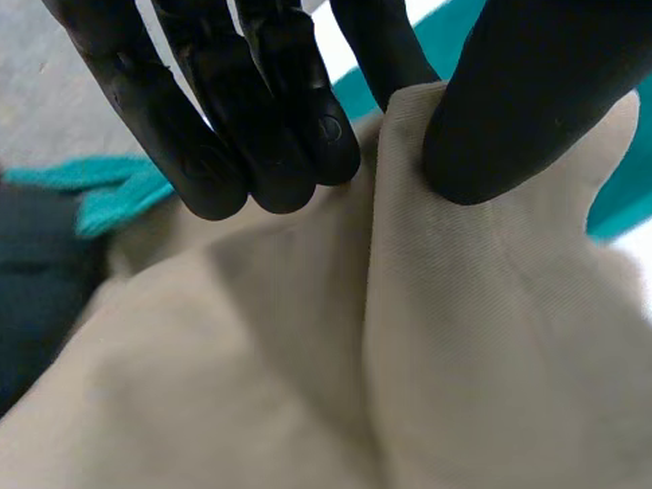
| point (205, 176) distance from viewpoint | 12.0cm |
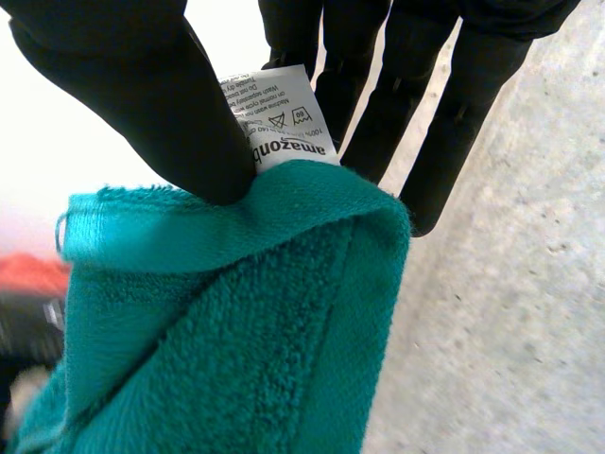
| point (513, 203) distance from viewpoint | 65.0cm |
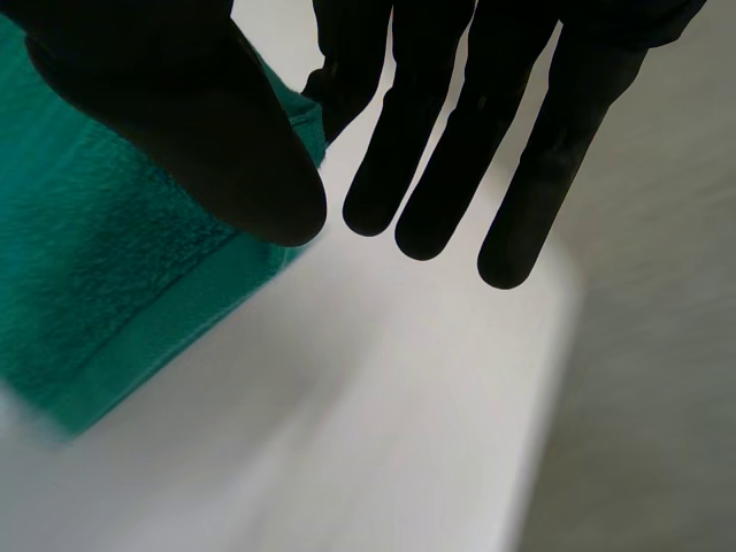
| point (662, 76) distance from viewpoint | 50.9cm |
